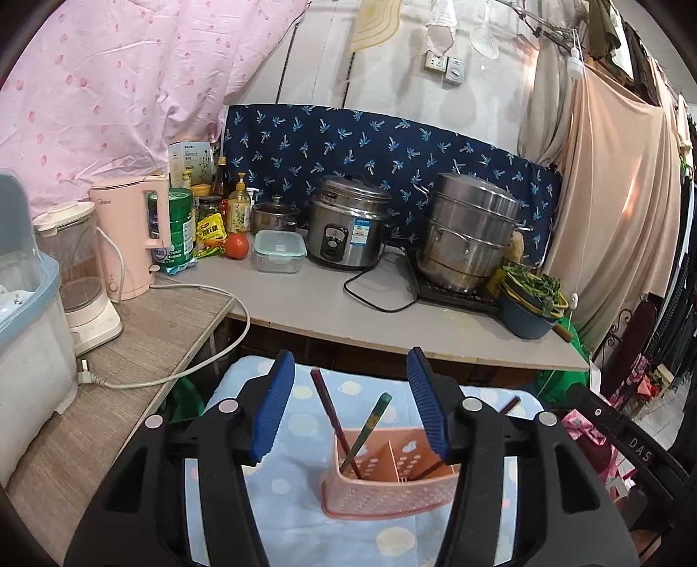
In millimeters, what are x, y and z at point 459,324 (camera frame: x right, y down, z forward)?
(300, 113, 682)

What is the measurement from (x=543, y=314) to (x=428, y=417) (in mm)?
707

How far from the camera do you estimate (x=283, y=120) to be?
0.878m

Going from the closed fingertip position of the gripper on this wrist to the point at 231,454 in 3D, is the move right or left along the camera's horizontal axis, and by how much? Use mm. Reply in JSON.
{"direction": "left", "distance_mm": 32}

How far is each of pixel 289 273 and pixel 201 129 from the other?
0.677 meters

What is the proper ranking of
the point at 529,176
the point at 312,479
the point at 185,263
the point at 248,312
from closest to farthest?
the point at 312,479 < the point at 248,312 < the point at 185,263 < the point at 529,176

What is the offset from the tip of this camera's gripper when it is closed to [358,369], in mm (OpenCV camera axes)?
(24, 190, 544)

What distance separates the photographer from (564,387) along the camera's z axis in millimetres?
700

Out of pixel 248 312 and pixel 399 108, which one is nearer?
pixel 248 312

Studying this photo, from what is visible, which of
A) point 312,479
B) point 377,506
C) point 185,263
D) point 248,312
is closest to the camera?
point 377,506

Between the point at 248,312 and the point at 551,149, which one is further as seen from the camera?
the point at 551,149

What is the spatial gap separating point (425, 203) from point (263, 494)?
3.418 ft

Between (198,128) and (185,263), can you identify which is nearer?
(185,263)

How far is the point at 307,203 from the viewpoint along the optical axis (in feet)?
3.447

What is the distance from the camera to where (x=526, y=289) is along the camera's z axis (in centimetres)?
62.3

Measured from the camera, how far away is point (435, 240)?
72.1 cm

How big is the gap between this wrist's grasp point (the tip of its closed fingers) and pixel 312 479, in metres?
0.289

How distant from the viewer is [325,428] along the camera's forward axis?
379 mm

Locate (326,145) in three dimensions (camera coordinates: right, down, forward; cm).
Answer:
(-8.9, -51.9, 92.0)

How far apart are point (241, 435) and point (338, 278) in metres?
0.718

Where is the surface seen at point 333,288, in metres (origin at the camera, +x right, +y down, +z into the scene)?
(-0.043, 0.014, 0.720)

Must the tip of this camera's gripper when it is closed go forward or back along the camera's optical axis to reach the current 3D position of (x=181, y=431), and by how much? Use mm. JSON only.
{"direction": "back", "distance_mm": 66}

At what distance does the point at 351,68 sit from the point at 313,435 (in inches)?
48.48

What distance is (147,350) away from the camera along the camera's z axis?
33.8 cm

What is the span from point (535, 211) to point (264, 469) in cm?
118.9

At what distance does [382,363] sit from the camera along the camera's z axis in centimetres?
65.2

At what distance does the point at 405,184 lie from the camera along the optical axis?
969mm
